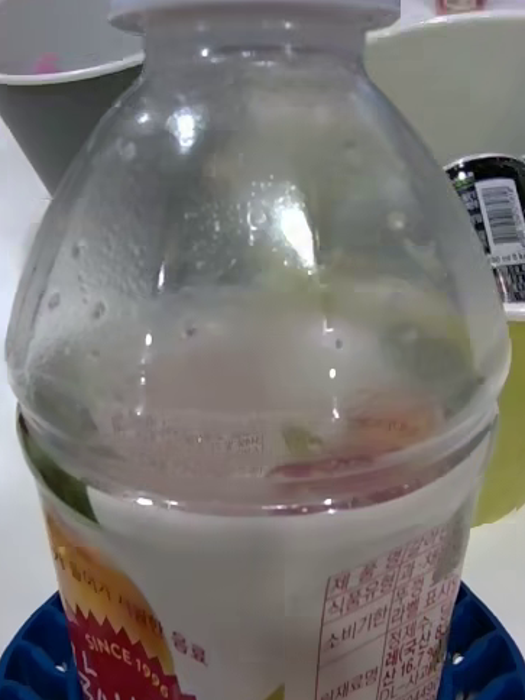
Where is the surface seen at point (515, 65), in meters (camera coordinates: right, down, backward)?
(0.133, -0.150, -0.309)

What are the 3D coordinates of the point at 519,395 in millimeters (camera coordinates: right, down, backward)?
(98, 17, -215)

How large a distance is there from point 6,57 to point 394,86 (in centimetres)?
30.1

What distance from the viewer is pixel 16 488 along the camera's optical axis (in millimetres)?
425

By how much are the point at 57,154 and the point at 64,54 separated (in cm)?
15.9

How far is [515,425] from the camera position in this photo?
23.6 cm

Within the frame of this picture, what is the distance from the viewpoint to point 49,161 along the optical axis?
382 millimetres

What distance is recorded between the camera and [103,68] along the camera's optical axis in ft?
1.063

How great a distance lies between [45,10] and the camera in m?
0.458

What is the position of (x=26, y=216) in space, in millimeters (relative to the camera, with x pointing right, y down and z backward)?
(-273, -154, -663)

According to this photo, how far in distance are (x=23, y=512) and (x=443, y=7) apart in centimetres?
84.5

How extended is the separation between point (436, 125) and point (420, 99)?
0.70 inches

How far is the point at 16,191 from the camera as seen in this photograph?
2.293 ft

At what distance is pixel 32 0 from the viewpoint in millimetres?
451

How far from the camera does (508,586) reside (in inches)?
13.22

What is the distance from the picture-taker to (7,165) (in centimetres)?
74.3
